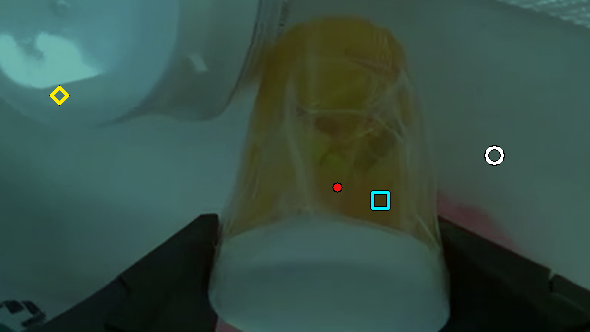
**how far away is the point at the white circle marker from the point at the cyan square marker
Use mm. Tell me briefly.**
Straight line: 85 mm.

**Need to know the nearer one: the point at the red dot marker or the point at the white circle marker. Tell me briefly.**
Closer: the point at the red dot marker

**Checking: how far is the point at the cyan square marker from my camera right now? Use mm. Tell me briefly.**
I'd say 82 mm.

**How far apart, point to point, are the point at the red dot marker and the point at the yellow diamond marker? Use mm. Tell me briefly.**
The distance is about 47 mm.

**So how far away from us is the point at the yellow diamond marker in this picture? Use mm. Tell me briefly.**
It's about 76 mm away.

